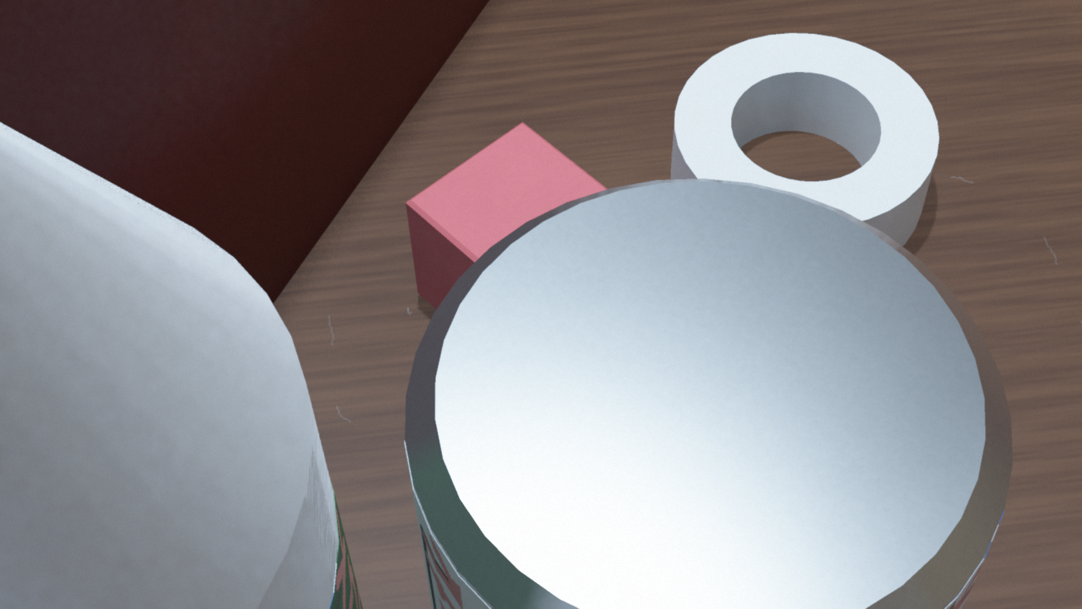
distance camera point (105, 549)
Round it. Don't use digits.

Thirteen centimetres

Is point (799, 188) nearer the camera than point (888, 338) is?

No

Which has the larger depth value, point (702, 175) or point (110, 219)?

Point (702, 175)

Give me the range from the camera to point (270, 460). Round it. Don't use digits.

Fourteen centimetres

